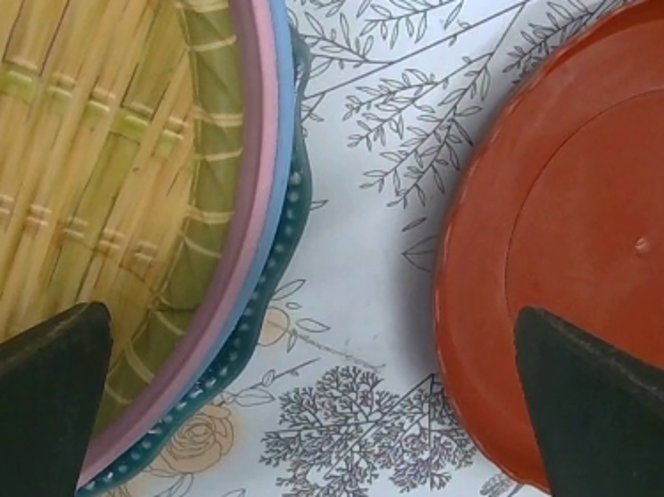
From this vantage point, how far off is the spot at [254, 455]?
A) 814 mm B) 422 mm C) 219 mm D) 1570 mm
C
Check which of the spot at [78, 25] and the spot at [641, 186] is farther from the camera.
A) the spot at [641, 186] B) the spot at [78, 25]
A
How far is the spot at [576, 421] from the spot at [454, 321]?
A) 64 mm B) 104 mm
B
Estimate the distance between the camera and the spot at [576, 421].
A) 117 mm B) 63 mm
A
Which one is closer up, the spot at [454, 321] or the spot at [257, 329]?
A) the spot at [454, 321] B) the spot at [257, 329]
B
Distance of the spot at [641, 186] relative to the spot at [254, 455]?
A) 263 mm B) 790 mm C) 151 mm D) 456 mm
C
